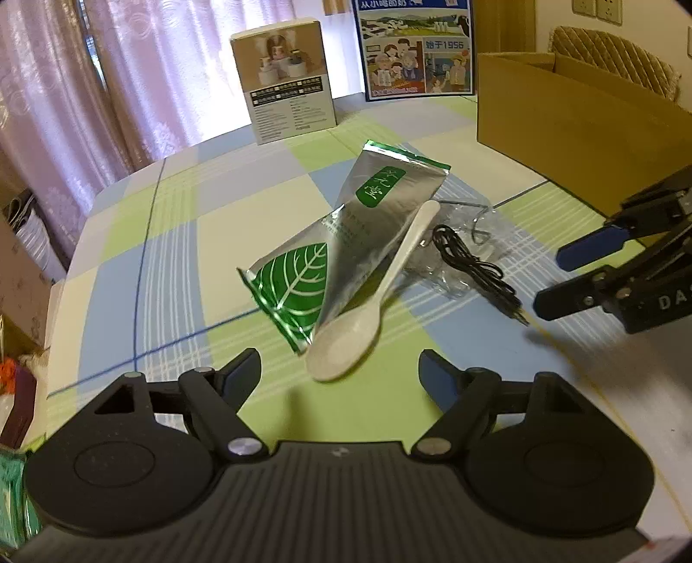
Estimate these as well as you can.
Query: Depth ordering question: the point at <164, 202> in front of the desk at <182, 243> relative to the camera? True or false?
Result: false
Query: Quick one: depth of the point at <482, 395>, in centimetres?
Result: ~8.1 centimetres
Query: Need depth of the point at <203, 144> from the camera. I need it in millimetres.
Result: ~521 millimetres
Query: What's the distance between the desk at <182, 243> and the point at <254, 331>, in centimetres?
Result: ~15.7 centimetres
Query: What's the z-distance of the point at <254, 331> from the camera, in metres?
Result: ~0.229 metres
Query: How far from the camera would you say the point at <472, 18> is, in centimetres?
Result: ~41.2 centimetres
